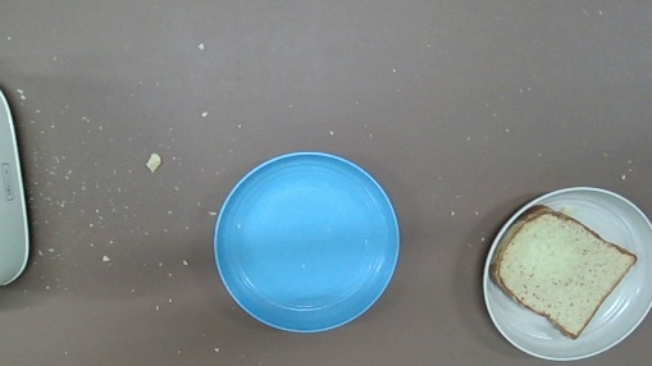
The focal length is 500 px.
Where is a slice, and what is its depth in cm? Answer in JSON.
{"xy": [555, 266], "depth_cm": 54.3}
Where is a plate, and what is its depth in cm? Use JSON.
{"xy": [308, 237], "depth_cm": 54.9}
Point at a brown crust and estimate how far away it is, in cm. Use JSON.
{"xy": [536, 211], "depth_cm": 53.5}
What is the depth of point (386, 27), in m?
0.516
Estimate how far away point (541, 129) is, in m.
0.537
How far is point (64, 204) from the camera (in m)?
0.544
